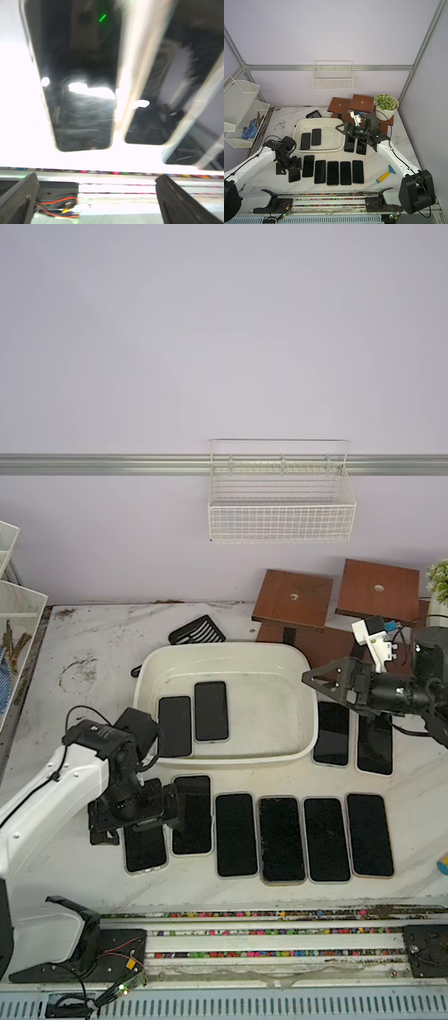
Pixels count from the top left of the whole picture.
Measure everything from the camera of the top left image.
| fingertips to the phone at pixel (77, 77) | 0.085 m. |
